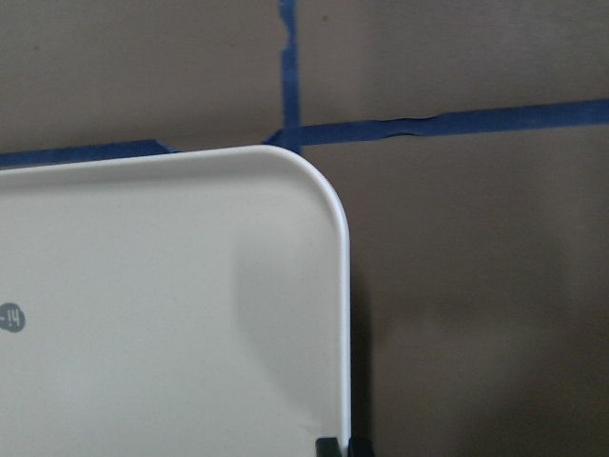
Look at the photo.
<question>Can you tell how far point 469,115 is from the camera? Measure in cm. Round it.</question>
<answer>The camera is 20 cm from point 469,115.</answer>
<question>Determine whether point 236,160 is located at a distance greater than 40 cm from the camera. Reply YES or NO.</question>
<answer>NO.</answer>
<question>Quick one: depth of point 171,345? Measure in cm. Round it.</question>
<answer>Somewhere near 21 cm.</answer>
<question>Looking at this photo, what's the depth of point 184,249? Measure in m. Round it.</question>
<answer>0.21 m or so.</answer>
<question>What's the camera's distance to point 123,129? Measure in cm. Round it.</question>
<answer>Its depth is about 28 cm.</answer>
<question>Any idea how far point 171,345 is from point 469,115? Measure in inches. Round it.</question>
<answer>About 7 in.</answer>
